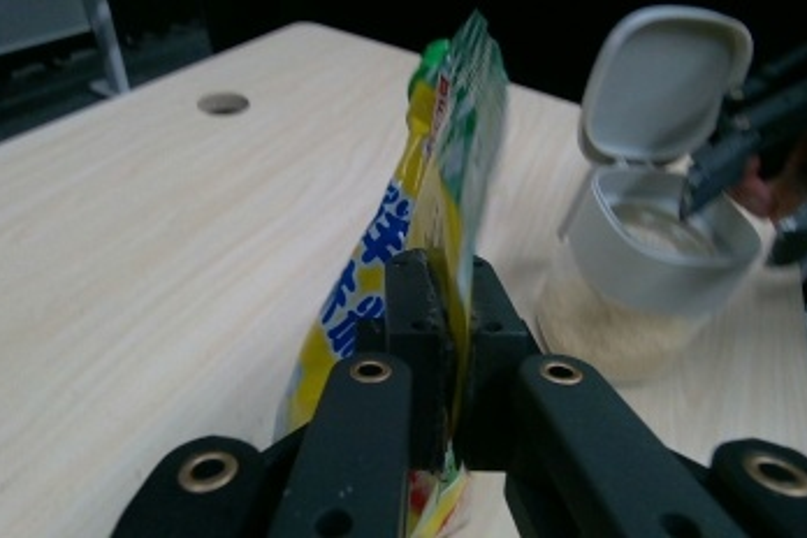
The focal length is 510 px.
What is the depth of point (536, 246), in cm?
38.0
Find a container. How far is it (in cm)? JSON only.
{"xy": [648, 270], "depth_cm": 22.8}
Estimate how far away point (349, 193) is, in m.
0.40
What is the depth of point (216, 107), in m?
0.49
